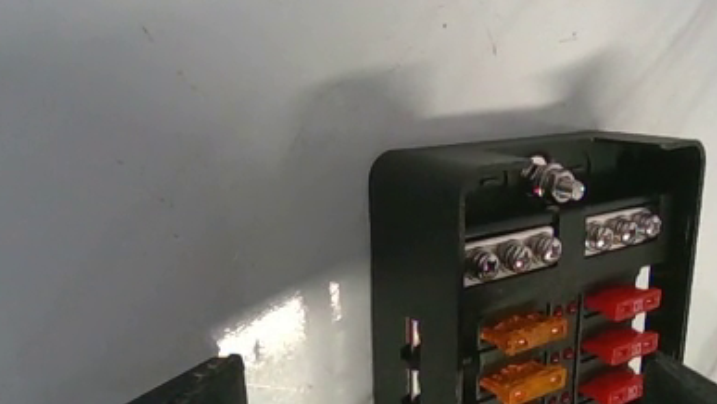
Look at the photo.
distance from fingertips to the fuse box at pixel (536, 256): 1.3 inches
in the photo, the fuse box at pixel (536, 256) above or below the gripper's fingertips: above
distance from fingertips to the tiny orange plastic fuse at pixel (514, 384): 0.9 inches
